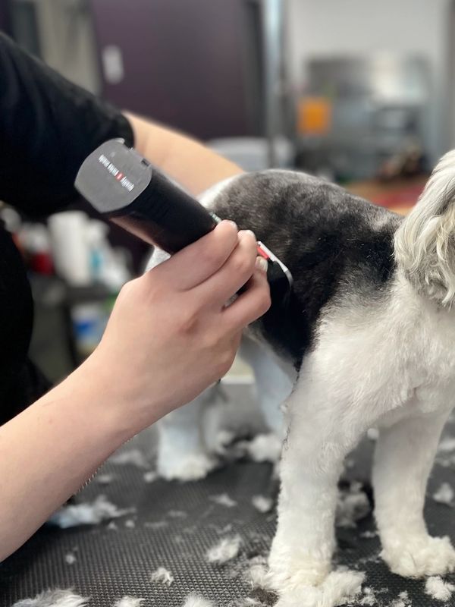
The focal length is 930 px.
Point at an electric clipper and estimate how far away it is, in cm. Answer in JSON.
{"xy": [156, 207], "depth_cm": 58.2}
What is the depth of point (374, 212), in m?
0.698
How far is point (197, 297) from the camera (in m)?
0.622
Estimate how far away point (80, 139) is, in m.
0.860
